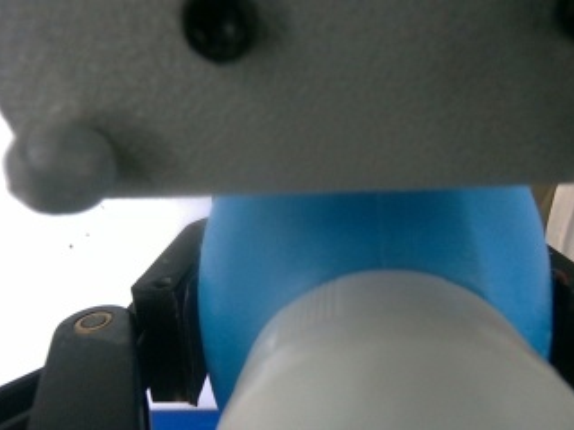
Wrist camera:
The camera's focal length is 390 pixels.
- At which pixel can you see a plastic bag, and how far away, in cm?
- I don't see the plastic bag anywhere in the frame.
